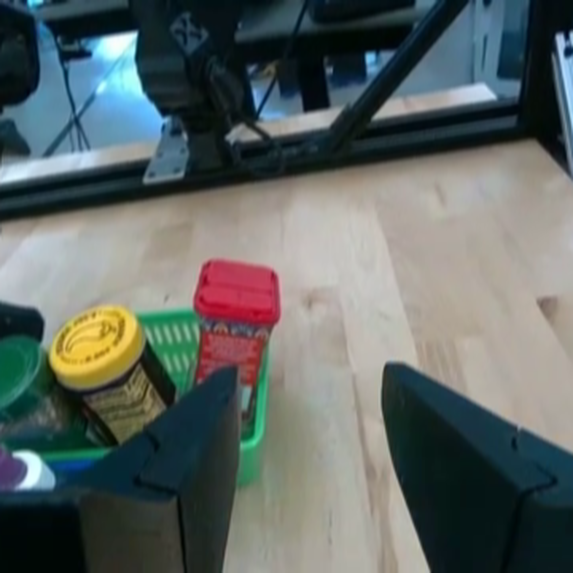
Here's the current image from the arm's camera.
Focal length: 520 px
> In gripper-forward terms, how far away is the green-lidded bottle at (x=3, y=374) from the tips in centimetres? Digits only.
12.8
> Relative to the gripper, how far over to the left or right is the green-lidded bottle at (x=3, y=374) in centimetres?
13.8 to the left
